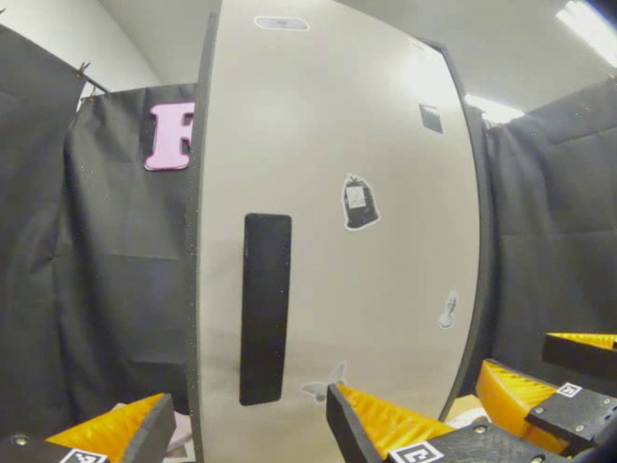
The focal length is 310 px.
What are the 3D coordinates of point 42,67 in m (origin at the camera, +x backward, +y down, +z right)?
(-0.610, -0.733, -0.926)

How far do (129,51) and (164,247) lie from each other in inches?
89.92

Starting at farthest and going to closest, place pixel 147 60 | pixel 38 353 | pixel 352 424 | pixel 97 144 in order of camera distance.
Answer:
pixel 147 60
pixel 97 144
pixel 38 353
pixel 352 424

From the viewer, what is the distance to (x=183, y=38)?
6.156 feet

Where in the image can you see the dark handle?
(266,308)

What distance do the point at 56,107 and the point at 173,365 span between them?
1166mm

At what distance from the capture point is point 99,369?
721 millimetres

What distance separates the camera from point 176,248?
0.871 metres

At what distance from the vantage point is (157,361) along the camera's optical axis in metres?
0.781

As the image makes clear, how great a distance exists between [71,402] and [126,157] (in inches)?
42.16

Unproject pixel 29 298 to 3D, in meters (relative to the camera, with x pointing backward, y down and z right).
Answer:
(-0.598, 0.241, -0.838)

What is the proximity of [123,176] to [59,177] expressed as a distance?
0.857ft

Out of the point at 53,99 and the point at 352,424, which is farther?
the point at 53,99

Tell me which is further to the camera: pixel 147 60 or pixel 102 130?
pixel 147 60

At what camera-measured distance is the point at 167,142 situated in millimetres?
941

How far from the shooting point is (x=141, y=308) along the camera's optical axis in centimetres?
79.9

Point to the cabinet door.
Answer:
(332, 271)

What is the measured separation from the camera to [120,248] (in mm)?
819

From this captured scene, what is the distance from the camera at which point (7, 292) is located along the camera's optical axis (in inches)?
20.38
